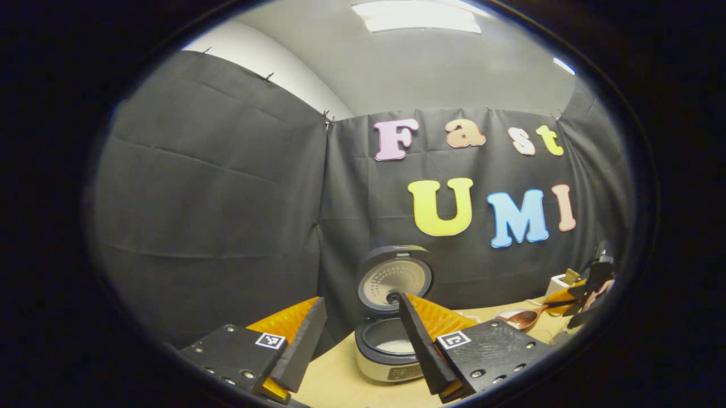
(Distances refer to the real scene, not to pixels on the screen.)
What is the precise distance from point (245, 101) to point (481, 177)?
1.327 meters

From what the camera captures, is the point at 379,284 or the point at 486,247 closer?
the point at 379,284

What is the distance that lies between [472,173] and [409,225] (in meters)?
0.479

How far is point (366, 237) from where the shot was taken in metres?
0.963

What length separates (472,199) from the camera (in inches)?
31.83

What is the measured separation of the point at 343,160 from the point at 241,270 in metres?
0.953

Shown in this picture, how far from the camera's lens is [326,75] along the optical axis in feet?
7.610

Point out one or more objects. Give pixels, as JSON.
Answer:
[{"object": "dark brown wooden spoon", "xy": [524, 318]}, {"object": "round grey rice cooker", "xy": [388, 354]}, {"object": "pale wooden table", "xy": [340, 385]}]

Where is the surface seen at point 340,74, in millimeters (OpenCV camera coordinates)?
(-372, -2454, 2251)

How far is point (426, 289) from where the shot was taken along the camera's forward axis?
1.547 ft

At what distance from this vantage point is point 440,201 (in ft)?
2.844

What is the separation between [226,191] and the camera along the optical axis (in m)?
0.574

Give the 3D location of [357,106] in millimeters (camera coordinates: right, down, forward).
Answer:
(-110, -2046, 2887)

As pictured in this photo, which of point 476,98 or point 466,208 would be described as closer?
point 466,208

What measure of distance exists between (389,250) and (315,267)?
2.233 ft

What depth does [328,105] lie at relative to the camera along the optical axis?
2455 mm

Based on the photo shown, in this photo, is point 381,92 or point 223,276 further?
point 381,92

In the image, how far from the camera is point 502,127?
0.812 metres
